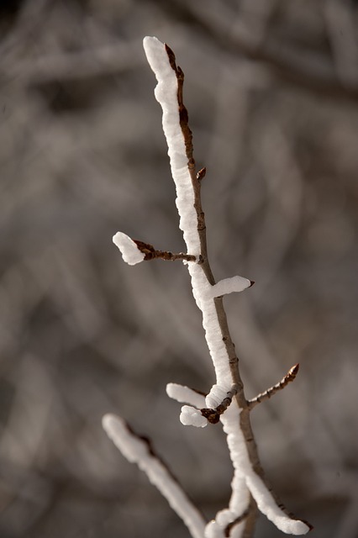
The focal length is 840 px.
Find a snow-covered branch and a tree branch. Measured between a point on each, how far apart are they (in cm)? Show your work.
Snow-covered branch: at (212, 323), depth ≈ 36.8 cm
Tree branch: at (275, 387), depth ≈ 37.8 cm
Offset in the image plane ≈ 4.1 cm
Depth offset = 37.8 - 36.8 = 1.0 cm
Distance = √(offset in the image plane² + depth offset²) = √(4.1² + 1.0²) = 4.2 cm
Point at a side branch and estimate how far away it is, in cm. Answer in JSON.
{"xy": [162, 254], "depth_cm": 34.5}
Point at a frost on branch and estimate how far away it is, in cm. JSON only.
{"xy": [185, 395], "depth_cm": 40.1}
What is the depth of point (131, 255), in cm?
33.7
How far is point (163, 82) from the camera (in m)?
0.334
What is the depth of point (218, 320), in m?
0.368
